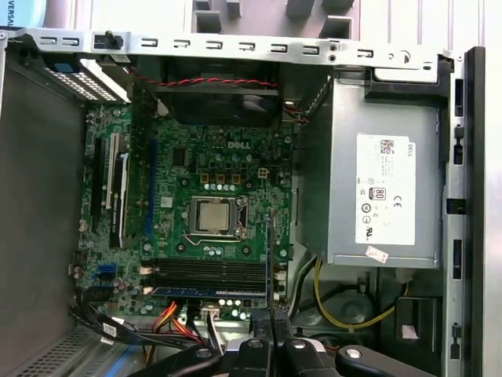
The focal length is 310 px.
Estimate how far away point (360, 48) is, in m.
0.212
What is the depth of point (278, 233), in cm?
36.0
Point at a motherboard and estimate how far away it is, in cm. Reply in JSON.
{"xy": [185, 212], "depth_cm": 35.6}
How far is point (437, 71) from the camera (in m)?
0.214
